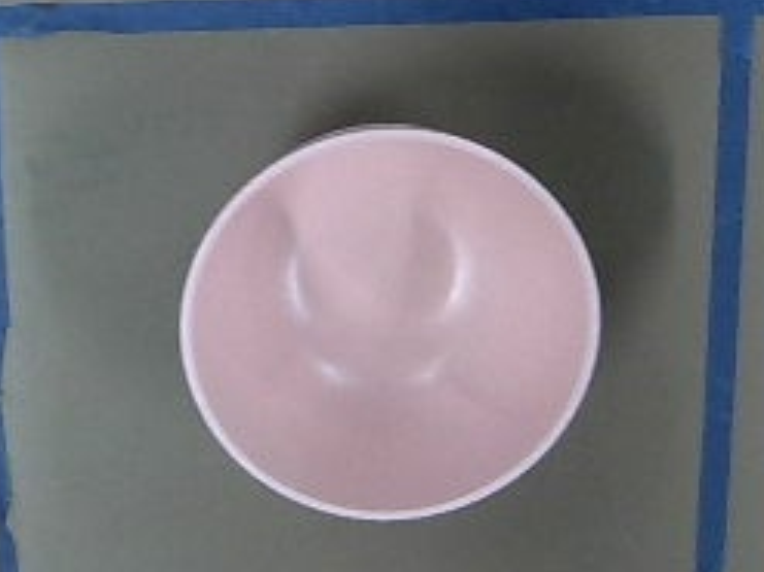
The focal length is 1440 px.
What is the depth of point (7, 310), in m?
0.469
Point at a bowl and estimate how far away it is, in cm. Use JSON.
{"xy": [388, 320], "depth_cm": 46.6}
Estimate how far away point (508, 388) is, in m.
0.442
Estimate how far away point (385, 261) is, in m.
0.462
